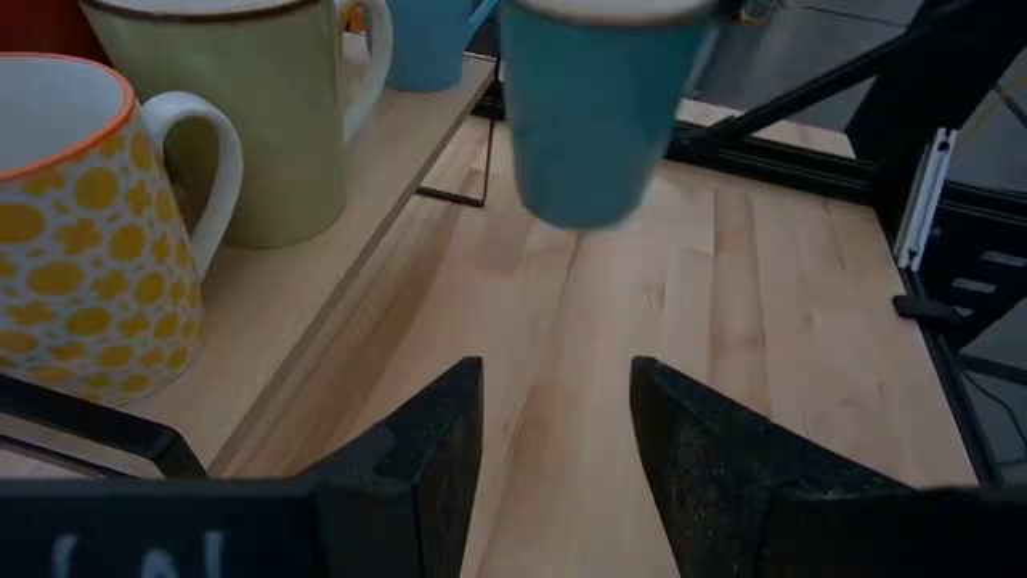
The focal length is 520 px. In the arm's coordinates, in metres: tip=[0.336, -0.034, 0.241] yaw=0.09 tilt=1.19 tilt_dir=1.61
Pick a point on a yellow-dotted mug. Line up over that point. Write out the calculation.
Yellow-dotted mug: pixel (105, 264)
Going straight down, the gripper lands: below the picture
Gap right in the picture ≈ -0.135 m
Gap up in the picture ≈ 0.054 m
Picture right, in the arm's axes = (cos(yaw), sin(yaw)) = (cos(0.09), sin(0.09)) = (0.996, 0.090)
Picture up, in the arm's axes = (-sin(yaw), cos(yaw)) = (-0.090, 0.996)
Move = gap right · picture right + gap up · picture up = -0.135 · (0.996, 0.090) + 0.054 · (-0.090, 0.996) = (-0.139, 0.042) m
Goal = tip + move = (0.336, -0.034) + (-0.139, 0.042) = (0.197, 0.008) m
Distance to move = √((-0.139)² + 0.042²) = 0.145 m
Lined up to begin with (within 0.02 m)? 0.145 ≥ 0.02, so no
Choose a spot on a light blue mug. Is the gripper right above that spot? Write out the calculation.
Light blue mug: pixel (419, 77)
Going straight down, the gripper lands: below the picture
Gap right in the picture ≈ -0.078 m
Gap up in the picture ≈ 0.328 m
Picture right, in the arm's axes = (cos(yaw), sin(yaw)) = (cos(0.09), sin(0.09)) = (0.996, 0.090)
Picture up, in the arm's axes = (-sin(yaw), cos(yaw)) = (-0.090, 0.996)
Move = gap right · picture right + gap up · picture up = -0.078 · (0.996, 0.090) + 0.328 · (-0.090, 0.996) = (-0.107, 0.320) m
Goal = tip + move = (0.336, -0.034) + (-0.107, 0.320) = (0.229, 0.286) m
Distance to move = √((-0.107)² + 0.320²) = 0.337 m
Lined up (within 0.02 m)? 0.337 ≥ 0.02, so no
